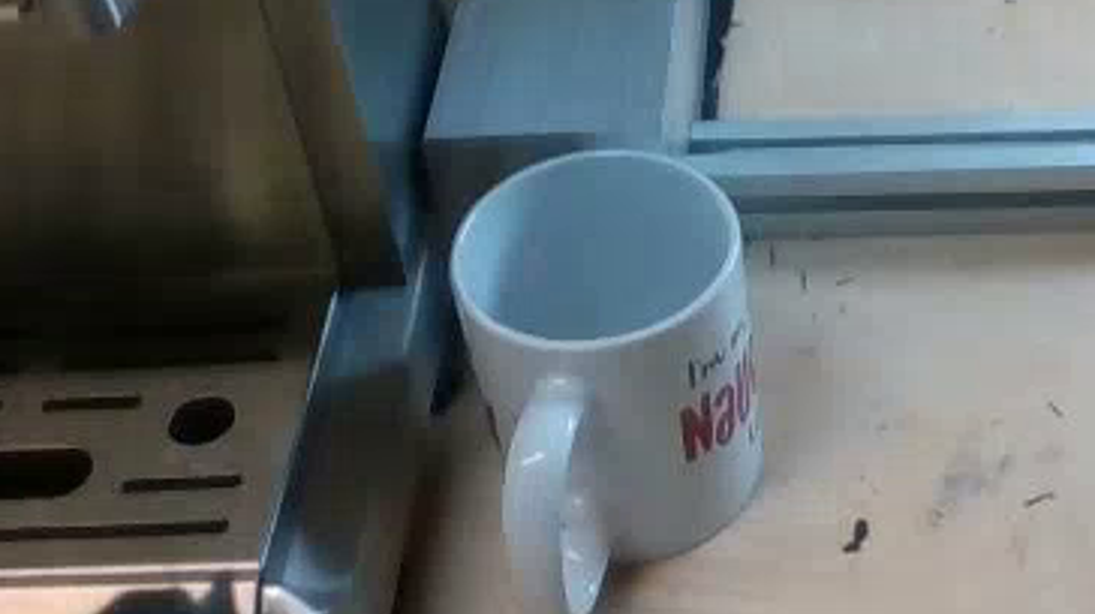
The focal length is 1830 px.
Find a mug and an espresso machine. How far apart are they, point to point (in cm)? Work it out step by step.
Mug: at (600, 260), depth ~ 55.3 cm
Espresso machine: at (64, 34), depth ~ 37.4 cm
Offset across the image ~ 11.1 cm
Depth offset = 55.3 - 37.4 = 17.9 cm
Straight-line distance = sqrt(offset across the image**2 + depth offset**2) = sqrt(11.1**2 + 17.9**2) = 21.1 cm
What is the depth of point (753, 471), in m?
0.555
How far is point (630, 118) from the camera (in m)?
0.574
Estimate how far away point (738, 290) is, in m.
0.505
